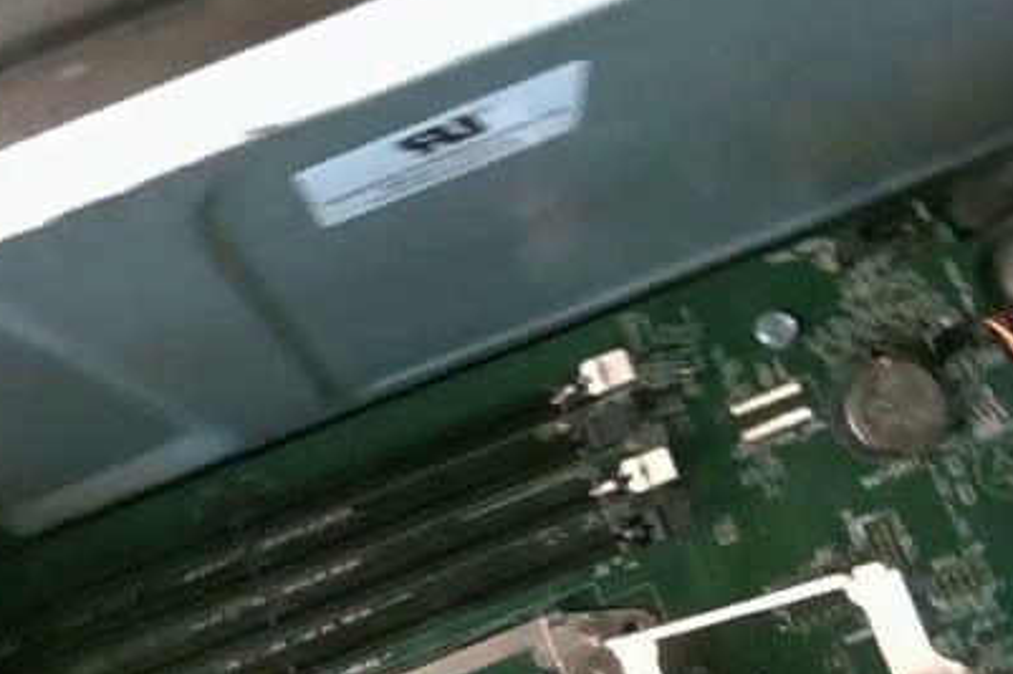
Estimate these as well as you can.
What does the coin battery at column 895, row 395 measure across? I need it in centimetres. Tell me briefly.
About 2.3cm.
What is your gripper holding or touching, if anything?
No gripper is visible in this view, and nothing is seen being held or touched.
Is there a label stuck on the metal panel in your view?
Yes, a pale label.
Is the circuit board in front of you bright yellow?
No, it's green.
